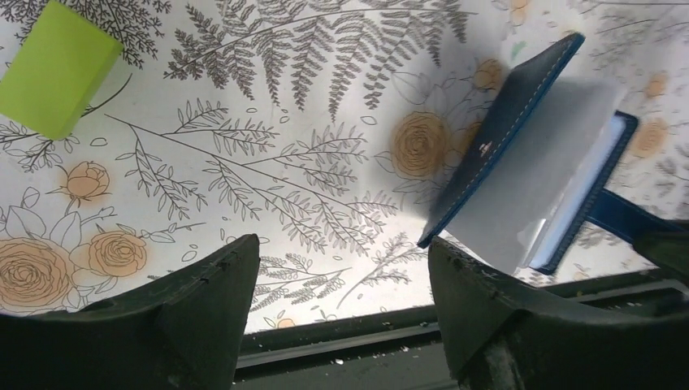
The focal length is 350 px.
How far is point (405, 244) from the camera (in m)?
0.225
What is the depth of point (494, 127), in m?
0.185
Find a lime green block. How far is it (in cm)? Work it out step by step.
Position in the image: (51, 81)
Endpoints: (24, 125), (87, 21)
Apparent size = √((87 − 24)² + (125 − 21)²) = 122 px
Real size ≈ 4.9 cm
Distance from the camera = focal length × real size / apparent size = 350 × 4.9 / 122 = 14.1 cm
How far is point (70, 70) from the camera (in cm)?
13.9
